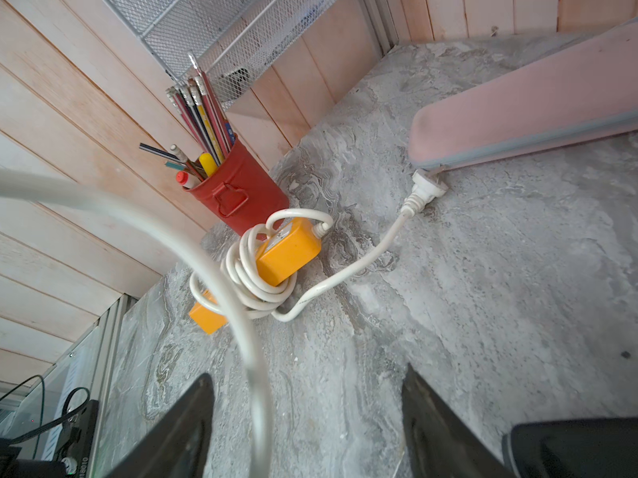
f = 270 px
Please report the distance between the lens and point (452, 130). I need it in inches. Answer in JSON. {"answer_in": 9.7}
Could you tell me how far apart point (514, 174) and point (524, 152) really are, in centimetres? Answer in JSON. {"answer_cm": 1.8}
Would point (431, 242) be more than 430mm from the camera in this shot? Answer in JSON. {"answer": false}
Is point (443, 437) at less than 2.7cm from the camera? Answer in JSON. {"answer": false}
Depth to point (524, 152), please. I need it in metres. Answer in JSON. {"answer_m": 0.229}
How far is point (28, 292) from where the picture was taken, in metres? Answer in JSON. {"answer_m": 0.483}
